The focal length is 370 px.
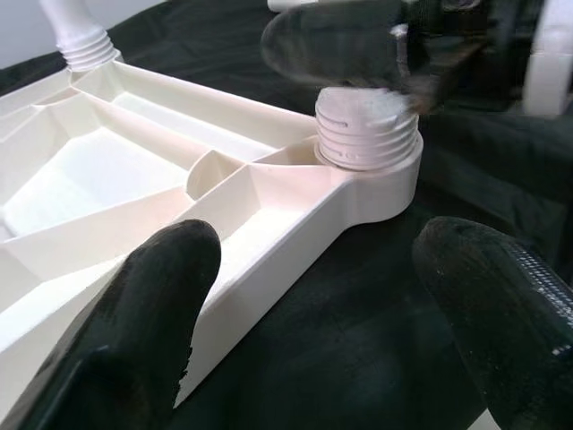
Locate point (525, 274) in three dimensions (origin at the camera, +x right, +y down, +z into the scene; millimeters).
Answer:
(43, 11, 66)

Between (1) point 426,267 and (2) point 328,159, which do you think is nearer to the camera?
(1) point 426,267

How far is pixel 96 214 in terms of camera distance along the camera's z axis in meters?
0.188

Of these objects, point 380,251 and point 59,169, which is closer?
point 380,251

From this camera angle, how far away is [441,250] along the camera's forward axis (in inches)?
3.38

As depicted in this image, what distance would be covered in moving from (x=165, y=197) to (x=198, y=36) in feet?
1.319

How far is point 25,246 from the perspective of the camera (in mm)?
187

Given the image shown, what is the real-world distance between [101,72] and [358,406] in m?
0.358

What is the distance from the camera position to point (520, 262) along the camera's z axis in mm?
68

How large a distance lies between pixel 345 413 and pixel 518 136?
224 millimetres

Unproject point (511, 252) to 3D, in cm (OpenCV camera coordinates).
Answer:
(4.3, 0.7, 7.0)

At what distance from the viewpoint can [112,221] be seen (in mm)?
192

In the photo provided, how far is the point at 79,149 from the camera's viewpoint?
300 mm

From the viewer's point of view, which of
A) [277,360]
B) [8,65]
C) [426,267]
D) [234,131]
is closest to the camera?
[426,267]

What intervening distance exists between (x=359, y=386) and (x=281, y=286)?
0.055 m

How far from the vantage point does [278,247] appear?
0.154 meters

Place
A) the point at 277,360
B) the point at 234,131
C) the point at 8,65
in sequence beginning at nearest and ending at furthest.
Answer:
the point at 277,360, the point at 234,131, the point at 8,65

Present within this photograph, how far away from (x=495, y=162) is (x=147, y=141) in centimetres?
24.9

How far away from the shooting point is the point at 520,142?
0.817ft

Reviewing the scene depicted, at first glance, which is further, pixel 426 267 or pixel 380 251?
pixel 380 251

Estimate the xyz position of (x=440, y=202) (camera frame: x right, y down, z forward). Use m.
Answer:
(0.088, -0.008, 0.212)

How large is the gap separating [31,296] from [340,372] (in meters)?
0.162

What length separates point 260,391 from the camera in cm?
15.0
